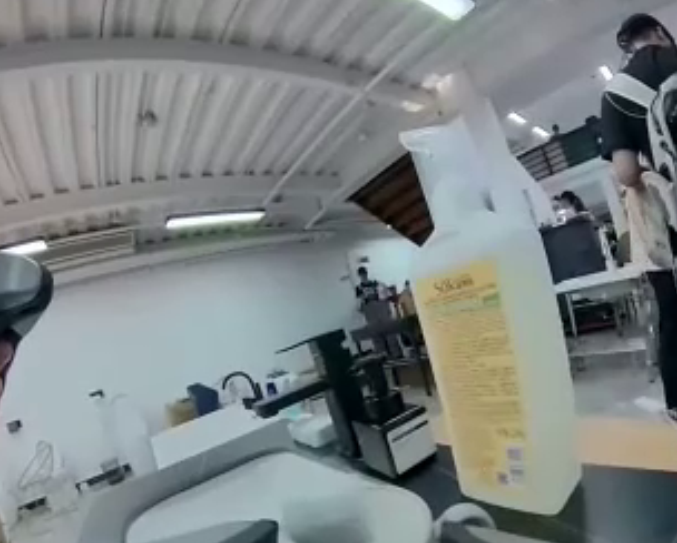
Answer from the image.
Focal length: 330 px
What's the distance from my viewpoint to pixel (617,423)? 697 mm
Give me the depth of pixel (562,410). 196 mm
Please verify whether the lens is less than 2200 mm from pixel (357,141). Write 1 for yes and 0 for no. 0
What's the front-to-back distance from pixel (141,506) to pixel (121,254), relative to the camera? 3506 mm
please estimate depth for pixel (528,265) 209 mm
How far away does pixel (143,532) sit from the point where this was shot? 330 mm
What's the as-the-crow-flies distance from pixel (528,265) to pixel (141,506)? 643 mm
